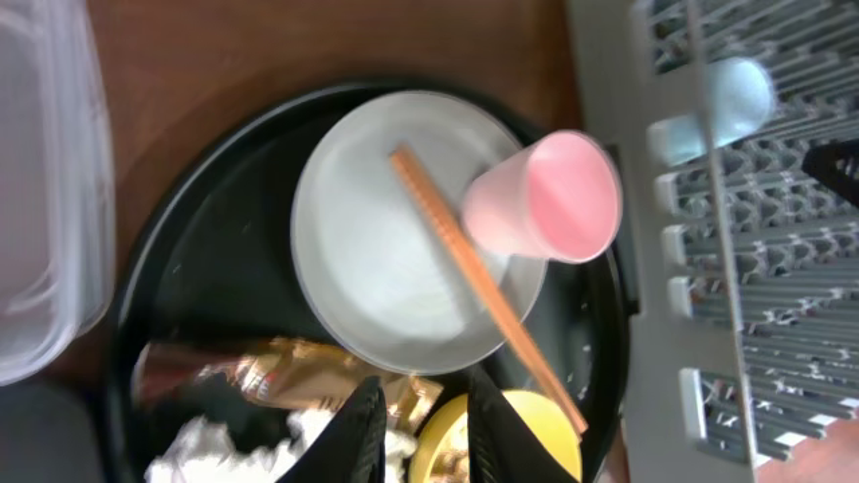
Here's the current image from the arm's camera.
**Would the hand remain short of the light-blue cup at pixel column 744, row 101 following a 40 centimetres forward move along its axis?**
no

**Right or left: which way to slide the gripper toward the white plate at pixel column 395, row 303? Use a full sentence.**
For alignment with the white plate, the direction of travel is left.

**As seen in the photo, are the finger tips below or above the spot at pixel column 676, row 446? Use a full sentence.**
The finger tips appear above the spot at pixel column 676, row 446 in the photo.

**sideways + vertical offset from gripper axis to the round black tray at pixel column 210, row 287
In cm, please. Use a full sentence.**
It's 12.6 centimetres to the left and 6.1 centimetres down in the gripper's frame.

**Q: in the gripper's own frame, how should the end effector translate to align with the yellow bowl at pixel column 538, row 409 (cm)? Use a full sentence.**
The gripper is lined up with the yellow bowl once it moves 7.4 centimetres to the right and 15.9 centimetres down.

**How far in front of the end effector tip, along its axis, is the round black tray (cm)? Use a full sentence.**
Along the tool axis, the round black tray sits beyond the tool tip by 14.1 centimetres.

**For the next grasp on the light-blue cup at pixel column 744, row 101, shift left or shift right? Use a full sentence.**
In this image, the light-blue cup at pixel column 744, row 101 sits on the gripper's right.

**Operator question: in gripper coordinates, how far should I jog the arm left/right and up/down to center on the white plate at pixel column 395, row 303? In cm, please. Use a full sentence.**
It's 2.3 centimetres to the left and 9.5 centimetres down in the gripper's frame.

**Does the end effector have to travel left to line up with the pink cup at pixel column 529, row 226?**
no

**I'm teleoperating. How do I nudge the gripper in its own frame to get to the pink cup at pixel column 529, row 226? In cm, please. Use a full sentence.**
You'd move 5.5 centimetres to the right, 2.6 centimetres down and 15.1 centimetres forward.

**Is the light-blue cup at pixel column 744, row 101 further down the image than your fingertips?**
No.

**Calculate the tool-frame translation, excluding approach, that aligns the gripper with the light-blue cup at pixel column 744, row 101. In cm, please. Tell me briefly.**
Go 22.6 centimetres to the right and 2.7 centimetres up.

